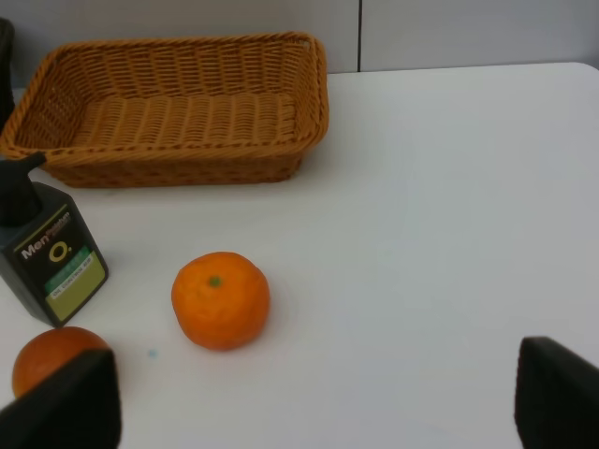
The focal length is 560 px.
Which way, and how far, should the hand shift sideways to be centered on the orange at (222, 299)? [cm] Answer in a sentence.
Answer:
Measured sideways from the fingers, the position of the orange at (222, 299) is 5.6cm left.
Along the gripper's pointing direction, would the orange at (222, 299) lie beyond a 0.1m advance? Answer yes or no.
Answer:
yes
